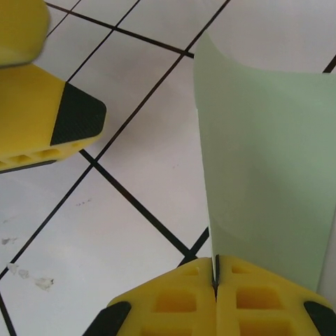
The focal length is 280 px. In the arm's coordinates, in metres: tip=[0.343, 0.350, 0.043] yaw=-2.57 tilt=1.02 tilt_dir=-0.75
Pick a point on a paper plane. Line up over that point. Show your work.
Paper plane: pixel (280, 160)
Spot straight below the gripper: (243, 283)
Error right in the image: about 0.024 m
Error up in the image: about 0.054 m
Image right, in the arm's axes = (cos(yaw), sin(yaw)) = (cos(-2.57), sin(-2.57)) = (-0.841, -0.541)
Image up, in the arm's axes = (-sin(yaw), cos(yaw)) = (0.541, -0.841)
Move = error right * image right + error up * image up = 0.024 * (-0.841, -0.541) + 0.054 * (0.541, -0.841) = (0.009, -0.058) m
New position = tip + move = (0.343, 0.350) + (0.009, -0.058) = (0.352, 0.292) m
Length of the move = sqrt(0.009^2 + (-0.058)^2) = 0.059 m
Lined up already (within 0.02 m)? 0.059 >= 0.02, so no
